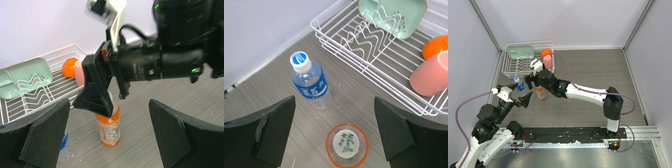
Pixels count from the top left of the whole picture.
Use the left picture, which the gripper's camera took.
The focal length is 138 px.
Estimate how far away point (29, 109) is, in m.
0.54
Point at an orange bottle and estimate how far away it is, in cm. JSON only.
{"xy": [109, 126], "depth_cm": 34.4}
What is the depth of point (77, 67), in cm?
54.0
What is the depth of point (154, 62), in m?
0.19
